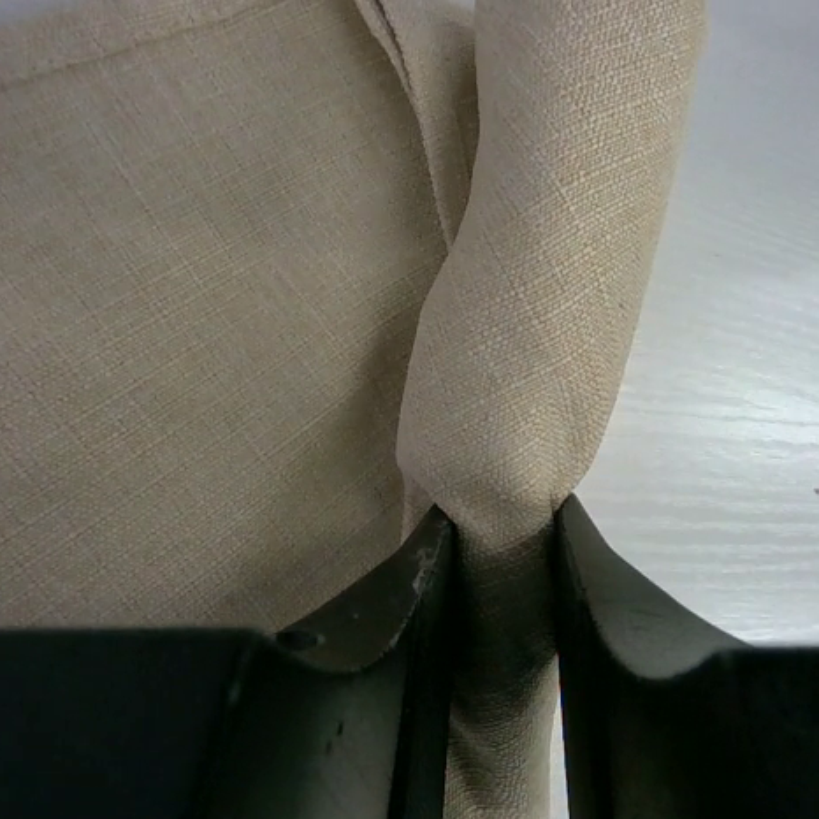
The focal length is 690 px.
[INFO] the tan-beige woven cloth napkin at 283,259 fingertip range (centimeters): 7
